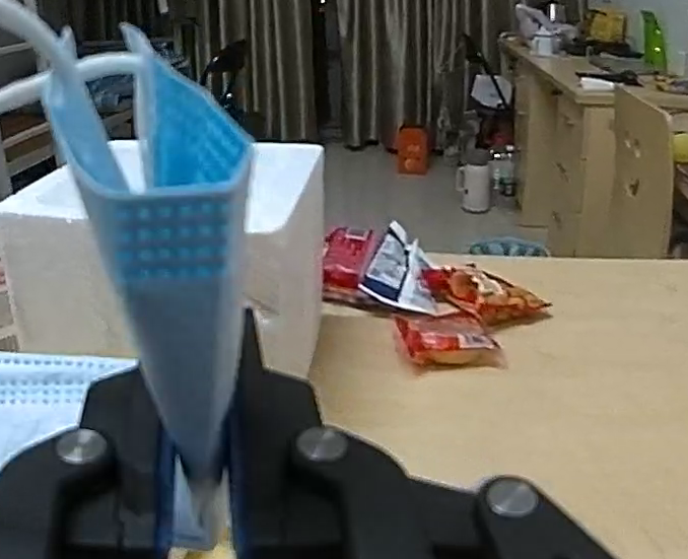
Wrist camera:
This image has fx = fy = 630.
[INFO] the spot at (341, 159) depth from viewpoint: 3.6 m
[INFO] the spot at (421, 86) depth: 3.6 m
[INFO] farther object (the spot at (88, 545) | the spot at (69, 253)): The spot at (69, 253)
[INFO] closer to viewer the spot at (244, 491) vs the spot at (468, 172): The spot at (244, 491)
